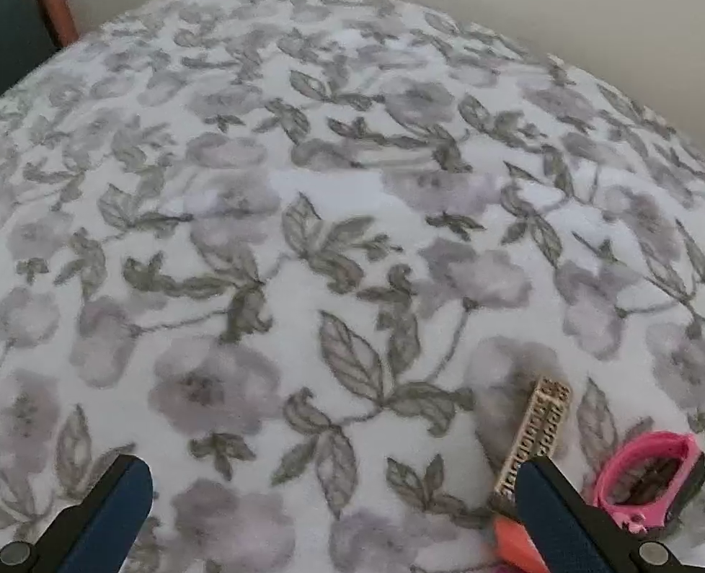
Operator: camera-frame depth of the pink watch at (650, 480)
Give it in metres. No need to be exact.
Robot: I'd say 0.18m.
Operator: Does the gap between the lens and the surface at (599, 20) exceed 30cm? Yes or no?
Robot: yes
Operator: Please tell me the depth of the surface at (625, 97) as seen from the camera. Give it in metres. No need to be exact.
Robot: 0.38m, roughly.
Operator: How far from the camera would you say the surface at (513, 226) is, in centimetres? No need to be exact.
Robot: It's roughly 28cm from the lens.
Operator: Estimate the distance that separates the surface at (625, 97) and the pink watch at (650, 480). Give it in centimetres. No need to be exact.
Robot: About 38cm apart.
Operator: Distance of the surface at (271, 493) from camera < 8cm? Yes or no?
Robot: no
